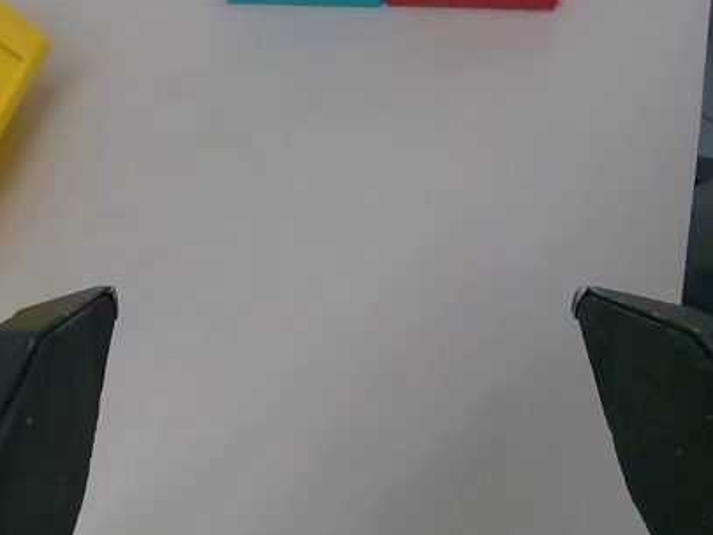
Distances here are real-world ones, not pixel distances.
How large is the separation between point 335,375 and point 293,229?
0.058 meters

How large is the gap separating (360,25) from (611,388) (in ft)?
0.774

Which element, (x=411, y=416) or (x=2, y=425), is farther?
(x=411, y=416)

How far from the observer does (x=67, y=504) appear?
0.076m

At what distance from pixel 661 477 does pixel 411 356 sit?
0.138 metres

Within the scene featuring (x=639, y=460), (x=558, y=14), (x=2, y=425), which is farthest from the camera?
(x=558, y=14)

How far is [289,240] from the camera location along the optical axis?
24.6 cm

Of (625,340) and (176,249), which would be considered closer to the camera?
(625,340)

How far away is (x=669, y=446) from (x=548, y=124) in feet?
0.656

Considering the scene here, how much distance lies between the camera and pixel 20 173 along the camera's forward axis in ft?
0.871

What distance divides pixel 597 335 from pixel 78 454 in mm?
70

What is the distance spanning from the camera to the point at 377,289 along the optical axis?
23.5 cm

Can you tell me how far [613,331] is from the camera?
95mm

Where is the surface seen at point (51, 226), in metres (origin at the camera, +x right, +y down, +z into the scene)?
(-0.116, -0.016, 0.253)

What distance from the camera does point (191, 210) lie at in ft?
0.833

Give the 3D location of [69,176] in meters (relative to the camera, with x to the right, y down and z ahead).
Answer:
(-0.113, -0.036, 0.264)

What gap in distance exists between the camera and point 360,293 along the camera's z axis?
234 millimetres

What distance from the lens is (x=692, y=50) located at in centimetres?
28.0

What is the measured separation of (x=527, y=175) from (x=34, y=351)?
0.212m

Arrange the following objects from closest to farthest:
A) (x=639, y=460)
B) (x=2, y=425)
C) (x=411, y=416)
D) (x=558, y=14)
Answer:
(x=2, y=425) < (x=639, y=460) < (x=411, y=416) < (x=558, y=14)

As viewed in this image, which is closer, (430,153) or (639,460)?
(639,460)

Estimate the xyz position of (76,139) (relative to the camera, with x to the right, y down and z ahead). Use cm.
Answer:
(-11.4, -5.2, 27.3)

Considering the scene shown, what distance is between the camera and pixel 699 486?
7.8 centimetres
